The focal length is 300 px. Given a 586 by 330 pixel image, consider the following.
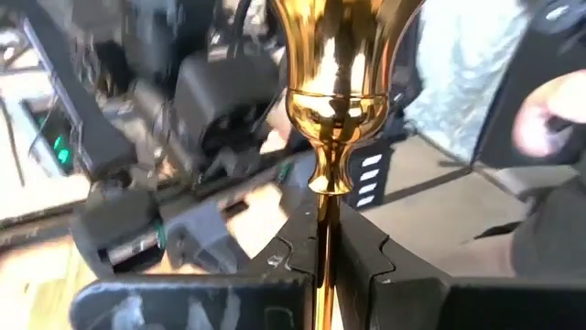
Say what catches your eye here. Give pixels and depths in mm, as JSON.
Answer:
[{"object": "cup", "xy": [334, 104], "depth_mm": 80}]

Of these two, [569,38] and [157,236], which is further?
[569,38]

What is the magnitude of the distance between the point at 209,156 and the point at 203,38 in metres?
0.077

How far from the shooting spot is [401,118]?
0.714 meters

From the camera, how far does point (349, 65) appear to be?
7.6 cm

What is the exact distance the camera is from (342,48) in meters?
0.075

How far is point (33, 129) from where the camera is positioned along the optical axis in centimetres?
135.6

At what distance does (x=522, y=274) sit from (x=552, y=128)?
11.38 inches

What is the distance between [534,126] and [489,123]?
5.503ft

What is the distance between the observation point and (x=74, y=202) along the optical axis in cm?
58.0

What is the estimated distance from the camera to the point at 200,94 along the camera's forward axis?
0.160 m

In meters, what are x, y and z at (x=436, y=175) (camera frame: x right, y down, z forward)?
(1.010, 0.056, 2.111)

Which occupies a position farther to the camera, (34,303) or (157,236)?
(34,303)

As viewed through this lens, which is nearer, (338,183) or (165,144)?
(338,183)

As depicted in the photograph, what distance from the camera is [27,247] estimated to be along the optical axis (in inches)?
20.12

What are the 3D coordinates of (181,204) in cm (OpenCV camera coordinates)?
(-6.3, 2.1, 16.5)

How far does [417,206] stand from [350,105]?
1942mm

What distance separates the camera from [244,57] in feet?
0.579
